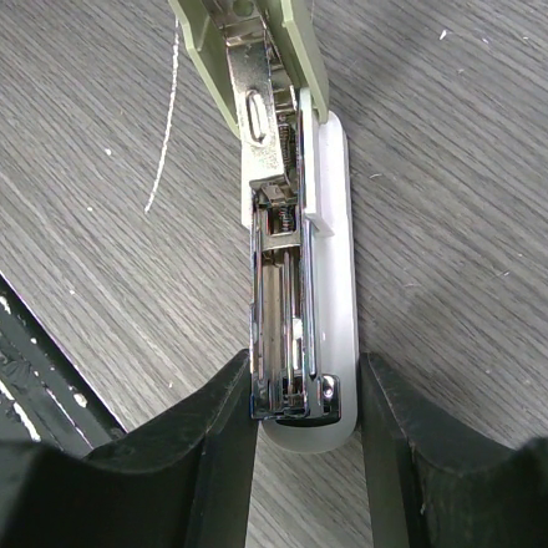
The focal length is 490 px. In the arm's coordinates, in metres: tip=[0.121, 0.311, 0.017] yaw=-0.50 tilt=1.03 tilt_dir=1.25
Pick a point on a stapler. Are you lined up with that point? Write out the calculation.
Stapler: at (253, 50)
Spot straight below the gripper: (309, 363)
Offset right in the picture ≈ -0.002 m
Offset up in the picture ≈ 0.077 m
Picture right, in the arm's axes = (cos(yaw), sin(yaw)) = (cos(-0.50), sin(-0.50)) = (0.878, -0.479)
Picture up, in the arm's axes = (-sin(yaw), cos(yaw)) = (0.479, 0.878)
Move = offset right × picture right + offset up × picture up = -0.002 × (0.878, -0.479) + 0.077 × (0.479, 0.878) = (0.035, 0.069) m
Target = tip + move = (0.121, 0.311) + (0.035, 0.069) = (0.156, 0.380) m
Distance to move = √(0.035² + 0.069²) = 0.077 m
Lined up (within 0.02 m)? 0.077 ≥ 0.02, so no
